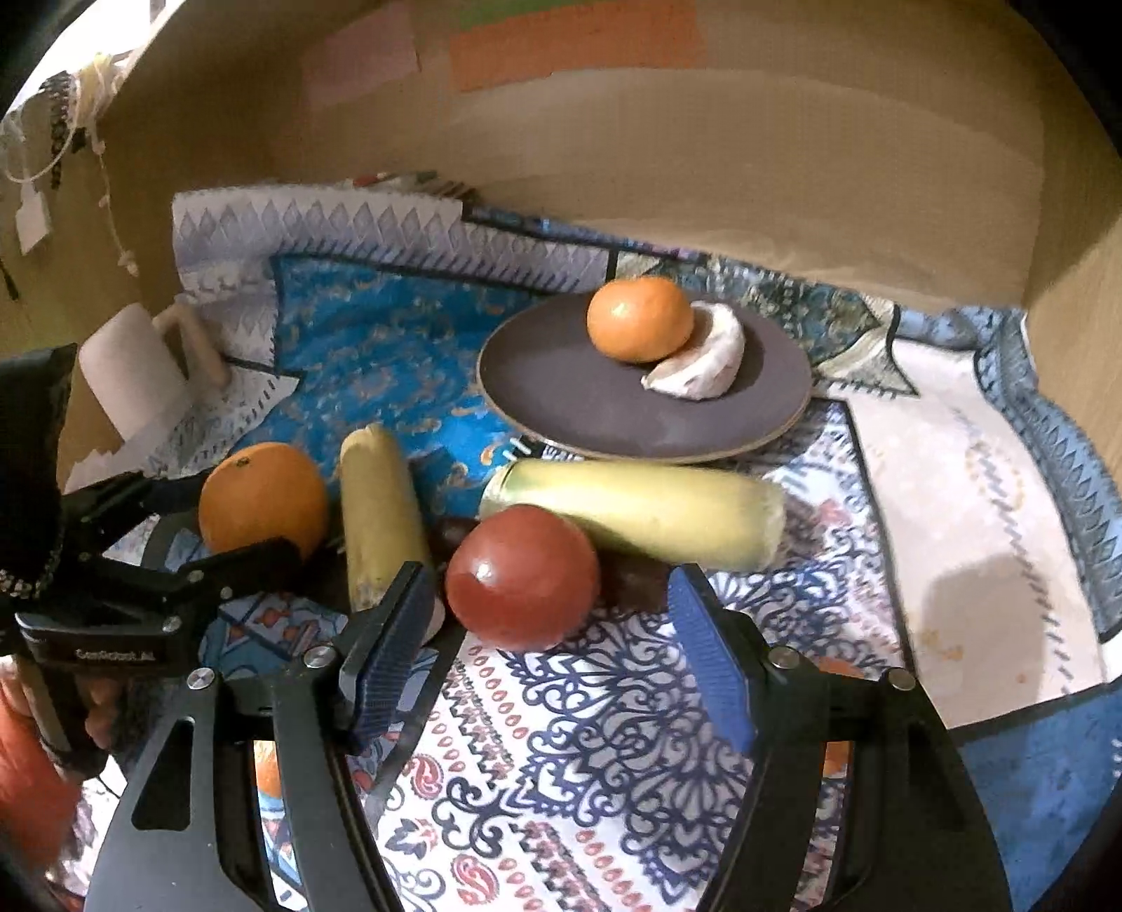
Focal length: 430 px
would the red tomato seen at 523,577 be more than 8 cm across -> No.
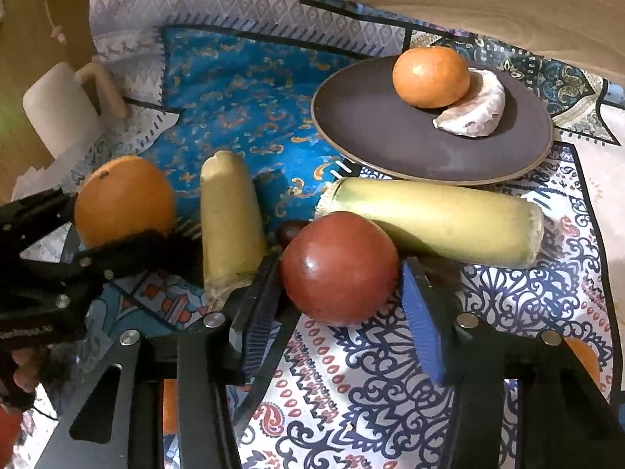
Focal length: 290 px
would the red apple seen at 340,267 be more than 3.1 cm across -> Yes.
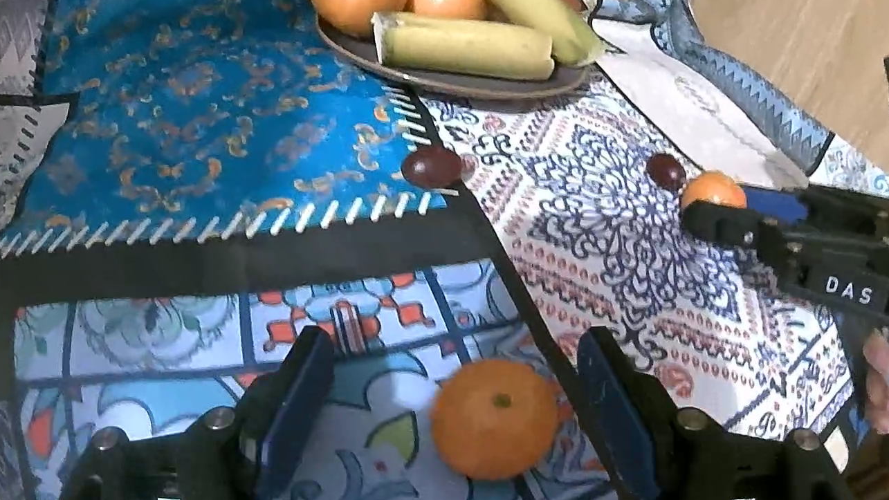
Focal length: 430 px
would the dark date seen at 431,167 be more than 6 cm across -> No.
